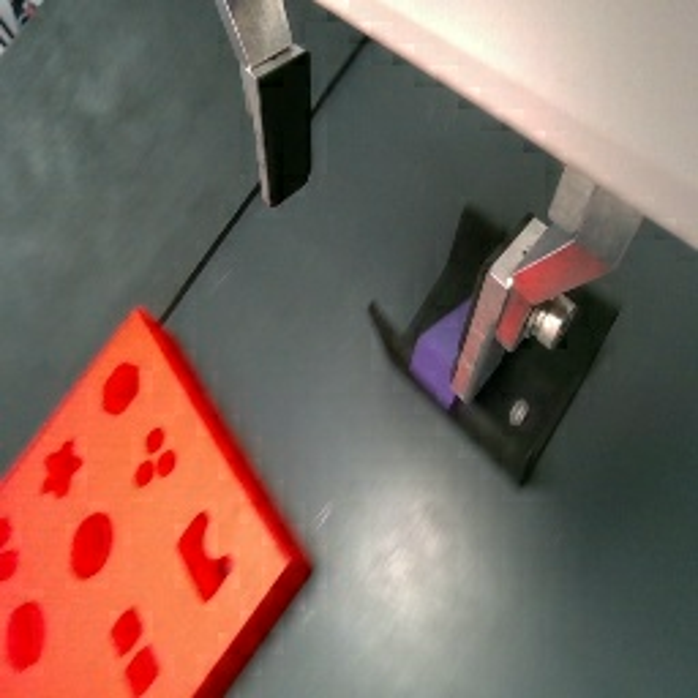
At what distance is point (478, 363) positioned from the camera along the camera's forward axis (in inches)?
4.88

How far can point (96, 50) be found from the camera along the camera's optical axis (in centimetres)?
37.8

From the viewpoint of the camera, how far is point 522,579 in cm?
27.6

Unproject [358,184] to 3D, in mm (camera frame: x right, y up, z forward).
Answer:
(17, 121, 411)

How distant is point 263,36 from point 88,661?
1.071ft

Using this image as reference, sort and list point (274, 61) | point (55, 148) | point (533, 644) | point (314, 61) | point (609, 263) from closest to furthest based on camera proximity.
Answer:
1. point (609, 263)
2. point (274, 61)
3. point (533, 644)
4. point (55, 148)
5. point (314, 61)

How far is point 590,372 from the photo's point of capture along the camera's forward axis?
299mm

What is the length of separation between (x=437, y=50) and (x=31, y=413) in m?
0.464

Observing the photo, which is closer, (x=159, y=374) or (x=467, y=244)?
(x=467, y=244)

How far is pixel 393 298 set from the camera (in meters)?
0.364

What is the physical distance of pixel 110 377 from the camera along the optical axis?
37.0 cm

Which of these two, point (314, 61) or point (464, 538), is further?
point (314, 61)

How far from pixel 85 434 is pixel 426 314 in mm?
295

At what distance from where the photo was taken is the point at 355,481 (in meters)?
0.329

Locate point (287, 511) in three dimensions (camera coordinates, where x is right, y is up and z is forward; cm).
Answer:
(-4.2, -9.5, 33.8)

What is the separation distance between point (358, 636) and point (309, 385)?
150 millimetres

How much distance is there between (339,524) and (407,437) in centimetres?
7.2

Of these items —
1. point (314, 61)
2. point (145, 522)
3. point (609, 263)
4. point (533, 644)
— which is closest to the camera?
point (609, 263)

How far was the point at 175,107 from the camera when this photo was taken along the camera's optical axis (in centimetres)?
40.6

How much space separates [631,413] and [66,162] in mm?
483

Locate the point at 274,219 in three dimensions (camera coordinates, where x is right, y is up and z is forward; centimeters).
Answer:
(-6.7, 10.0, 43.0)

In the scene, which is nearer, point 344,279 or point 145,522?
point 145,522

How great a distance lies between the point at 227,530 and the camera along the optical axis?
0.295 meters
